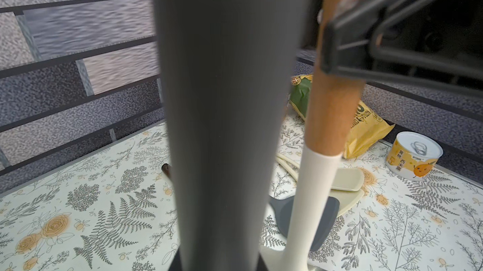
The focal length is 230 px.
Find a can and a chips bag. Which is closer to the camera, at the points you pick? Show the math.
Can: at (415, 152), depth ≈ 44.2 cm
Chips bag: at (370, 127), depth ≈ 55.5 cm
Compare the depths: 44.2 < 55.5
Closer: can
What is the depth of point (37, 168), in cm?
49.8
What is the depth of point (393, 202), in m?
0.423
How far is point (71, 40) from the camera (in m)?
0.452
